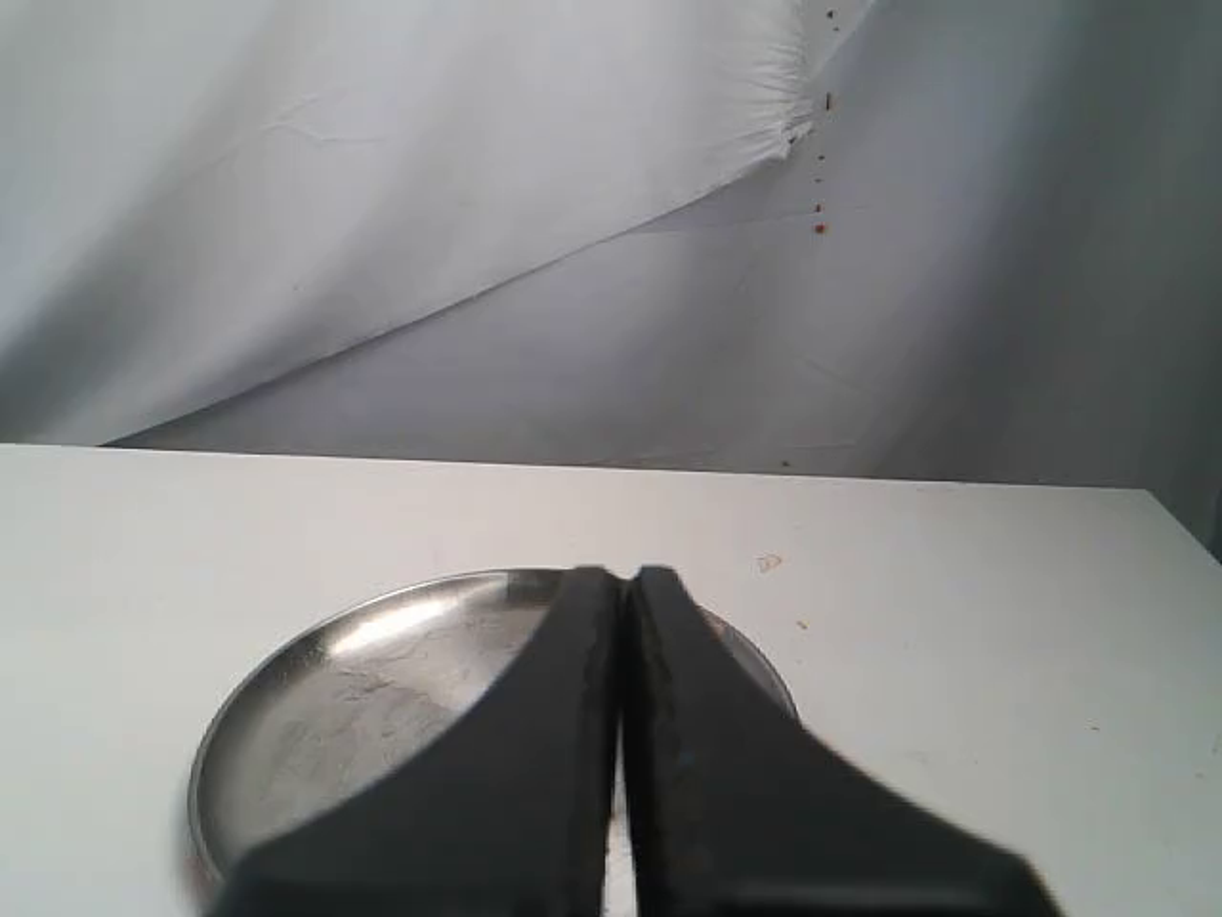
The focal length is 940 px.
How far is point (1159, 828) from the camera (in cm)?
39.8
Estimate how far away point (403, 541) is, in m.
0.616
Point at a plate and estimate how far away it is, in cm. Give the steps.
Position in the image: (363, 700)
Endpoints: (188, 806), (545, 570)
Size in pixels = √((545 - 188)² + (806 - 570)²) = 428 px
Physical size ≈ 22.1 cm
Distance = focal length × physical size / size in pixels = 940 × 22.1 / 428 = 48.5 cm
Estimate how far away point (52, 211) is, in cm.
88.6
